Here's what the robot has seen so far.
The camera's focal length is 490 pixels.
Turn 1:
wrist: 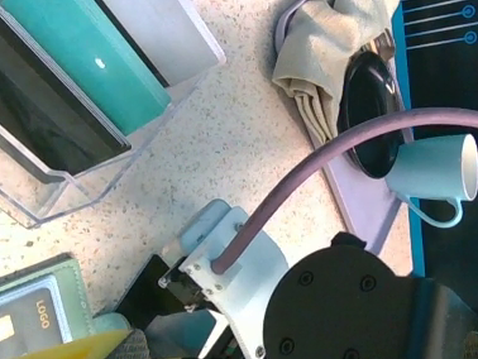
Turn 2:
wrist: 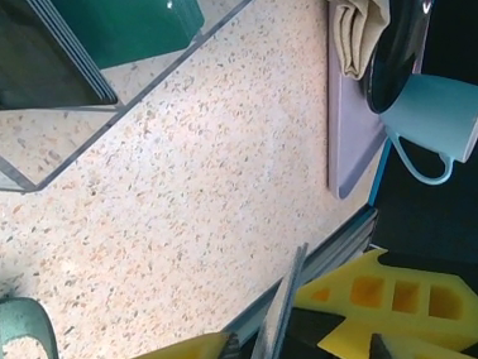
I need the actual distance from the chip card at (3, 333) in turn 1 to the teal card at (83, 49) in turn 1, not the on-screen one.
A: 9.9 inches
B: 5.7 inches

B: 5.7 inches

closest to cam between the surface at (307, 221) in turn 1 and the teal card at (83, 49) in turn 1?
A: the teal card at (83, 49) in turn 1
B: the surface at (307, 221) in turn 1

A: the teal card at (83, 49) in turn 1

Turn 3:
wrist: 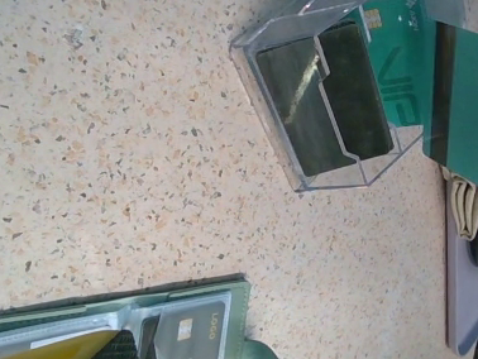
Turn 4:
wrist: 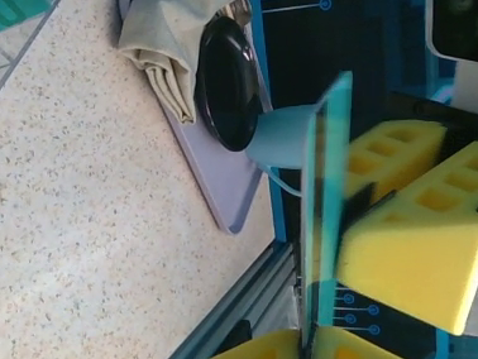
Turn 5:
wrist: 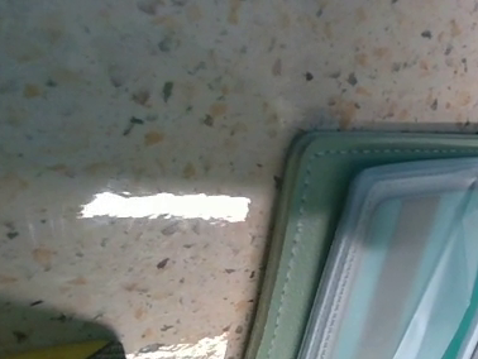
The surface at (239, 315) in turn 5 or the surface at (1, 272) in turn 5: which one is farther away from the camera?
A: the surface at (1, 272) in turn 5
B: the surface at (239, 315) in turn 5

B: the surface at (239, 315) in turn 5

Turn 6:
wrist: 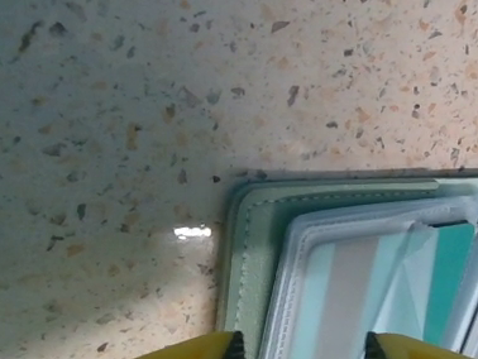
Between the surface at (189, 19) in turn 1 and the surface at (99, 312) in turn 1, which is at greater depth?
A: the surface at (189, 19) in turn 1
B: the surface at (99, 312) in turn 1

B: the surface at (99, 312) in turn 1

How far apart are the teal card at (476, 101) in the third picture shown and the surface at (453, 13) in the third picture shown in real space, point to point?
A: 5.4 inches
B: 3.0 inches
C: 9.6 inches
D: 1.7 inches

B: 3.0 inches

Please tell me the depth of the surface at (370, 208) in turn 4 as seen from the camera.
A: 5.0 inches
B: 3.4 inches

A: 5.0 inches

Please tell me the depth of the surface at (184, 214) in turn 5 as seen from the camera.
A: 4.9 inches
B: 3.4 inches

B: 3.4 inches

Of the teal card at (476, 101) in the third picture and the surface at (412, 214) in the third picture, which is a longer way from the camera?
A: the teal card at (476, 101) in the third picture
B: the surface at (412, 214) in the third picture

B: the surface at (412, 214) in the third picture

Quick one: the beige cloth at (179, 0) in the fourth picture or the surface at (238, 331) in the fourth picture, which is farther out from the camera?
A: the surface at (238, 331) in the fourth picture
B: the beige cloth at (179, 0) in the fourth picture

A: the surface at (238, 331) in the fourth picture

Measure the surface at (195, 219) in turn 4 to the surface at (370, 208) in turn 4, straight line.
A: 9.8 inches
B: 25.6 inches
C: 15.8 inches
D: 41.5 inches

C: 15.8 inches

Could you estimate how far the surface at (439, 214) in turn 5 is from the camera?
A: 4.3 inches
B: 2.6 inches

A: 4.3 inches

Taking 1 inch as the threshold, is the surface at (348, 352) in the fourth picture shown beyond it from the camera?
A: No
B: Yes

B: Yes

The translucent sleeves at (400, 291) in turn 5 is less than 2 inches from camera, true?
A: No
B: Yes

A: No

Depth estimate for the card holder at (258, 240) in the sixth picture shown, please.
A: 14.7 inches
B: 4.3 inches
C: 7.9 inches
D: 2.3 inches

B: 4.3 inches

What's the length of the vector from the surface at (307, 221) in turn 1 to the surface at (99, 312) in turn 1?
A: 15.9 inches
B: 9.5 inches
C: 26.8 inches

B: 9.5 inches

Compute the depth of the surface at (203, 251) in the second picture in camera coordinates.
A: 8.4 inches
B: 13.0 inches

B: 13.0 inches

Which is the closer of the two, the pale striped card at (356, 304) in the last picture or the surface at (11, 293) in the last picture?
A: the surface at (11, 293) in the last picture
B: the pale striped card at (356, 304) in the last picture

A: the surface at (11, 293) in the last picture

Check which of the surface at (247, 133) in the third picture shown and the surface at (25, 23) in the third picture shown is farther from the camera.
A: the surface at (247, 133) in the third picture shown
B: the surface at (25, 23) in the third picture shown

A: the surface at (247, 133) in the third picture shown

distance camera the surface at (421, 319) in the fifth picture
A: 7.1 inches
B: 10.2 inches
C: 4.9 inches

C: 4.9 inches

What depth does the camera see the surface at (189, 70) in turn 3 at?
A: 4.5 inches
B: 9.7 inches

B: 9.7 inches

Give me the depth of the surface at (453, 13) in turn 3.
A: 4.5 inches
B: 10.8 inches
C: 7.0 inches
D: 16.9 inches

B: 10.8 inches

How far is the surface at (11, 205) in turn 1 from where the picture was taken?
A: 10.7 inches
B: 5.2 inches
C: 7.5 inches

A: 10.7 inches

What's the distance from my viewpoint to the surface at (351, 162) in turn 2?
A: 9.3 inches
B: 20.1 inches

B: 20.1 inches

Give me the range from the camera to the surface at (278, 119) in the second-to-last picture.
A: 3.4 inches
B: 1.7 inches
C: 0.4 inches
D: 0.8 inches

A: 3.4 inches

